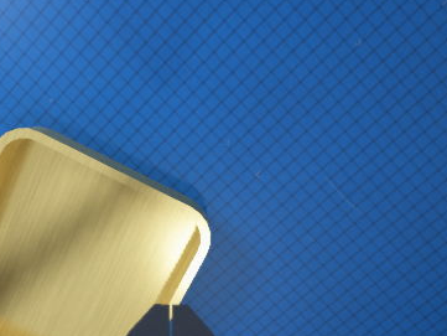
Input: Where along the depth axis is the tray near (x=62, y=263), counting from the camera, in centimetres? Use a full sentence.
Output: The tray near (x=62, y=263) is at a depth of 32.0 cm.
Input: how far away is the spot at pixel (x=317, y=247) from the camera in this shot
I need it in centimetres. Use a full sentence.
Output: The camera is separated from the spot at pixel (x=317, y=247) by 34.1 cm.
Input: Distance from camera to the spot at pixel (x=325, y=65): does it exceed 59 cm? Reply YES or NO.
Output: NO
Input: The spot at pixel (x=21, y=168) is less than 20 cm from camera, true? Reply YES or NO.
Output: NO
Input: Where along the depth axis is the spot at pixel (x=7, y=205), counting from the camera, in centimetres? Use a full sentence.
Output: In this image, the depth of the spot at pixel (x=7, y=205) is roughly 30.9 cm.
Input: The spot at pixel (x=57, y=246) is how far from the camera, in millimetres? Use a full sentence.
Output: In this image, the depth of the spot at pixel (x=57, y=246) is roughly 317 mm.
